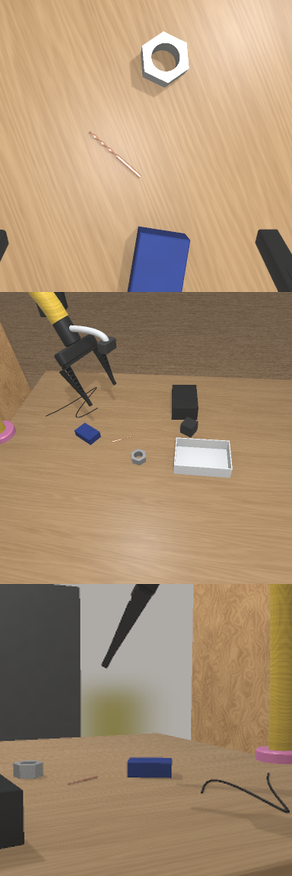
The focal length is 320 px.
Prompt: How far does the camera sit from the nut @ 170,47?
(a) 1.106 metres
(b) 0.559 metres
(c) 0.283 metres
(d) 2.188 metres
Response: c

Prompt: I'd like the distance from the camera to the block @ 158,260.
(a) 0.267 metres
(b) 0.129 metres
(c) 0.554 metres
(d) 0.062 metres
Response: a

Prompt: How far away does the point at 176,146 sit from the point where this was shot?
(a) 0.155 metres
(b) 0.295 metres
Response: b

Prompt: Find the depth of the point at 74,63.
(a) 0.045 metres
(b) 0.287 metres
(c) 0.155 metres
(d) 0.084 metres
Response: b

